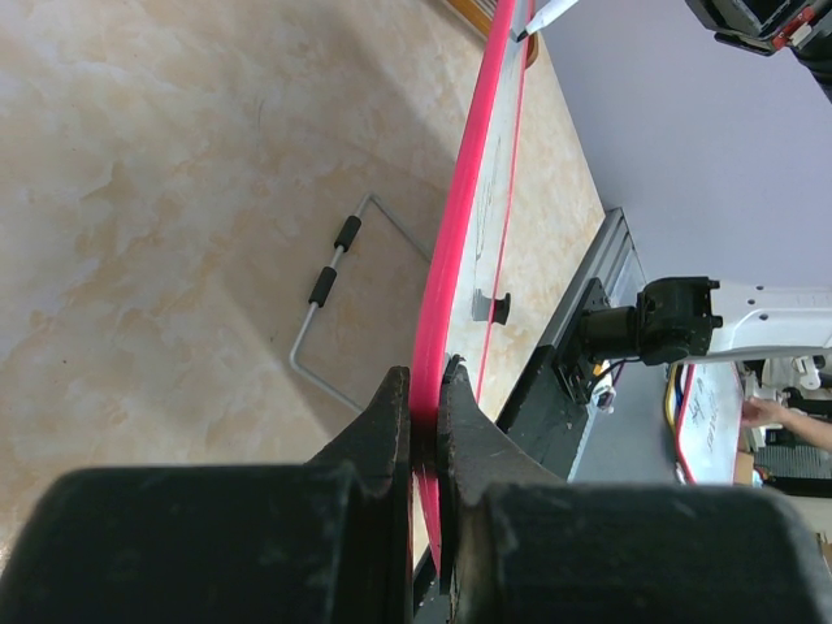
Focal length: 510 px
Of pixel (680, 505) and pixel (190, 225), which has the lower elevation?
pixel (190, 225)
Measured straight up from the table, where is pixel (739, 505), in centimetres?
24.5 cm
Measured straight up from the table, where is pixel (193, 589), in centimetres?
21.6 cm
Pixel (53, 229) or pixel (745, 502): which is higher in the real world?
pixel (745, 502)
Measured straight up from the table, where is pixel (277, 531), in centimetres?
22.0 cm
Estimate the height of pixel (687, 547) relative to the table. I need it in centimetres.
24.2 cm
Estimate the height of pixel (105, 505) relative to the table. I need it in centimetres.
21.0 cm
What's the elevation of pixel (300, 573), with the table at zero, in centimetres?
22.2 cm
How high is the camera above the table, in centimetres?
25.2 cm
